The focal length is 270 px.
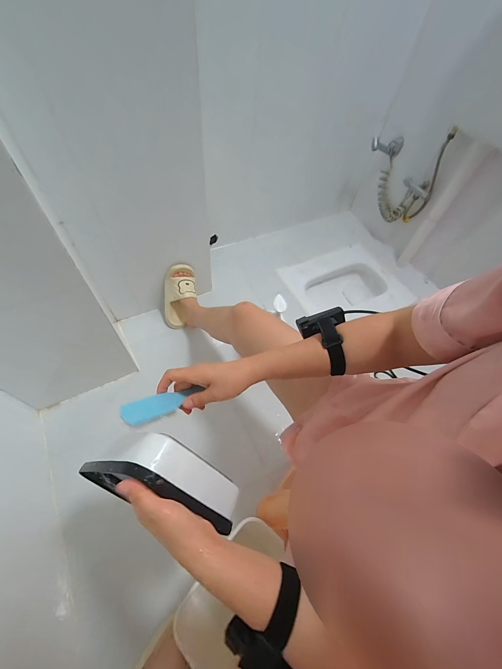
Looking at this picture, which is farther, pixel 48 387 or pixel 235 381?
pixel 48 387

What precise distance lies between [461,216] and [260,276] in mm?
838

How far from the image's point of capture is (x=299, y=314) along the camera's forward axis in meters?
1.229

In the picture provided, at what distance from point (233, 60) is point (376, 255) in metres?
0.989

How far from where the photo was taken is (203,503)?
14.45 inches

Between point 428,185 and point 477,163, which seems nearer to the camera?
point 477,163

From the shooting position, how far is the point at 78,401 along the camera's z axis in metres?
0.805

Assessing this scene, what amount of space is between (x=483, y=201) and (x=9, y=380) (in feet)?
5.249

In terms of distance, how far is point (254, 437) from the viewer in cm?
81.3

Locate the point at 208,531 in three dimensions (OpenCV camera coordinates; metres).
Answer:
(-0.048, 0.223, 0.305)

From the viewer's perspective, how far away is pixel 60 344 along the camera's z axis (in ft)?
2.179

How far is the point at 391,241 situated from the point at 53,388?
1577 mm

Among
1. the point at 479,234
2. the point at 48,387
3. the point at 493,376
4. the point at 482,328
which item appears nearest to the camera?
the point at 493,376

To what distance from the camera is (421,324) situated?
0.976 feet

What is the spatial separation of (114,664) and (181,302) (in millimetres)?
853

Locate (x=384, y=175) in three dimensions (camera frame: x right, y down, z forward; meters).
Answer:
(0.664, -0.790, 1.344)

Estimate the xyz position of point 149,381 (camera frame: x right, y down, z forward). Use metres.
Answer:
(-0.338, 0.158, 0.904)

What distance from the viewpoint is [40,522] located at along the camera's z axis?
0.630 meters

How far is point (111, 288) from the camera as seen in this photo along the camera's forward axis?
0.891 metres

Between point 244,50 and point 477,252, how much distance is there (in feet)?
3.777

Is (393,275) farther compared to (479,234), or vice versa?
(393,275)

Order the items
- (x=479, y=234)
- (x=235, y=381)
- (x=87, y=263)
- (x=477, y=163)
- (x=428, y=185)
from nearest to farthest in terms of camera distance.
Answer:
(x=235, y=381) < (x=87, y=263) < (x=477, y=163) < (x=479, y=234) < (x=428, y=185)

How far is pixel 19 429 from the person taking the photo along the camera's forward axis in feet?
2.278
